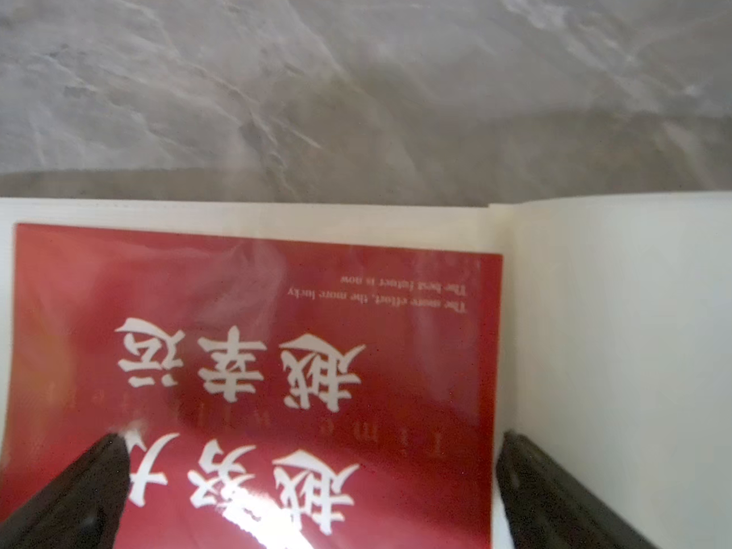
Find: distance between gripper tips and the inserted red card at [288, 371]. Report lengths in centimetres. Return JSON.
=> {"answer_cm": 2}
